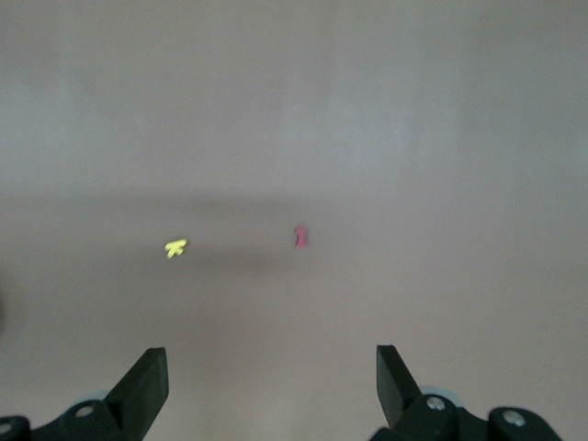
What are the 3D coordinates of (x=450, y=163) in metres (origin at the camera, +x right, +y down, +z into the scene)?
(0.239, -0.091, 0.548)

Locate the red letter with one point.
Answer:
(300,235)

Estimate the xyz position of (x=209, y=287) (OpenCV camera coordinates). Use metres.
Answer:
(-0.142, 0.107, 0.585)

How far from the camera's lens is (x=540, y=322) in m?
0.587

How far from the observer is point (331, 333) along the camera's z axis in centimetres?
59.7

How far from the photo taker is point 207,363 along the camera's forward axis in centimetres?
60.5

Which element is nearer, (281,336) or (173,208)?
(173,208)

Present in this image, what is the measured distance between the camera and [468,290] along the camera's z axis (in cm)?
57.9

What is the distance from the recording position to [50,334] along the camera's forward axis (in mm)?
596

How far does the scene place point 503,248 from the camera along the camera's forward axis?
567mm

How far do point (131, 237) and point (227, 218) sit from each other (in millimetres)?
159

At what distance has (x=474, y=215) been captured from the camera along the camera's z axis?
559 millimetres

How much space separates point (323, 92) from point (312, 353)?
42.5 centimetres

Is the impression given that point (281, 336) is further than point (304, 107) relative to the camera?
Yes

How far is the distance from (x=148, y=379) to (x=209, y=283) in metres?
0.465

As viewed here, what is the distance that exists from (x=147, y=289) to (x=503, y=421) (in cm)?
57.9

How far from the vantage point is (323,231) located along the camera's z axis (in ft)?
1.869
